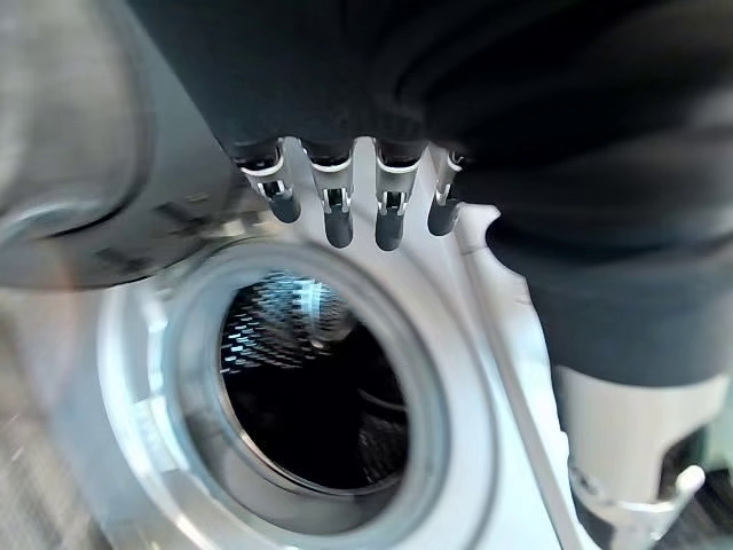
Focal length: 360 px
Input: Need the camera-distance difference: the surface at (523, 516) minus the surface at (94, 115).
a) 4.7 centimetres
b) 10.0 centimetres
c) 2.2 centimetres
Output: b
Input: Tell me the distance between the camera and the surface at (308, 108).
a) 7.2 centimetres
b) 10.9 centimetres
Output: a
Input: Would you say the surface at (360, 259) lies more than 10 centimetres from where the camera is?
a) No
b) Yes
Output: b
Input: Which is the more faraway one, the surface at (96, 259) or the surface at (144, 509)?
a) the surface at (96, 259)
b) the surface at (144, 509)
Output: b
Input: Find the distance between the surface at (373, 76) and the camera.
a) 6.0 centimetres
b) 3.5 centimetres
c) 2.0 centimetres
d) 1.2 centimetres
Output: a
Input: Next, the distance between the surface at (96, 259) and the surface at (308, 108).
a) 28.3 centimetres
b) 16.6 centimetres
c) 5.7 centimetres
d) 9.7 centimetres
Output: a
